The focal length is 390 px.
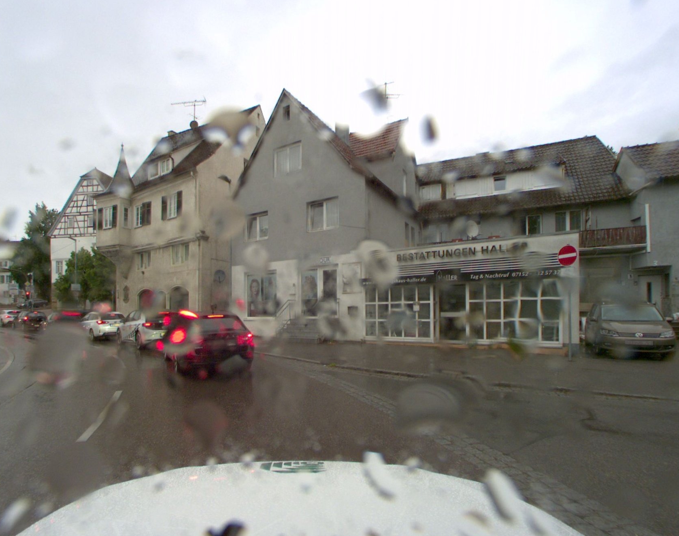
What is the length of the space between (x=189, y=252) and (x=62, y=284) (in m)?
27.8

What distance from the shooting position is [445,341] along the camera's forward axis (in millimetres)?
15091

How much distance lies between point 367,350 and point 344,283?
448cm

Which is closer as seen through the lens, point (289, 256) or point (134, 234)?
point (289, 256)

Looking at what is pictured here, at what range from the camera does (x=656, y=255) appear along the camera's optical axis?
68.7 ft

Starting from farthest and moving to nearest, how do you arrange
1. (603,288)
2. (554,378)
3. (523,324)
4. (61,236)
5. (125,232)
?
1. (61,236)
2. (125,232)
3. (603,288)
4. (523,324)
5. (554,378)

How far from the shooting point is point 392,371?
9.28 m

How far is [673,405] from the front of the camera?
6979 mm

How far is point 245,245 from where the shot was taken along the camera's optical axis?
19.9m

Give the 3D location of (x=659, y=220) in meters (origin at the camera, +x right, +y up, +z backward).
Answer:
(14.81, 2.03, -21.08)

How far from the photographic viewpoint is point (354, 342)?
53.0ft

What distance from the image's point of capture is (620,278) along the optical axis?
22291 mm

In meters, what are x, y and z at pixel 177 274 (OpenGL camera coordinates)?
(-9.82, -0.34, -22.73)

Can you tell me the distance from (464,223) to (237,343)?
19.8 m

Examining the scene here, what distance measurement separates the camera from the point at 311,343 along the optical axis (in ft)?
50.4

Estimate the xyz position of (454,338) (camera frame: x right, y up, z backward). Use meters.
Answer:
(4.88, -3.06, -17.67)

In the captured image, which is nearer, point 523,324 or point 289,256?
point 523,324

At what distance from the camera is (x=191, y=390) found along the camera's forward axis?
23.6 feet

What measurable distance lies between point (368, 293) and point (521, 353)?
5897 millimetres

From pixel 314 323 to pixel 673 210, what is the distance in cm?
1764

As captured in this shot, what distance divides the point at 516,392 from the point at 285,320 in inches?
477

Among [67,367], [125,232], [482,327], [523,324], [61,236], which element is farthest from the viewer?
[61,236]

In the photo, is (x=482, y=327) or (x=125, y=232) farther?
(x=125, y=232)
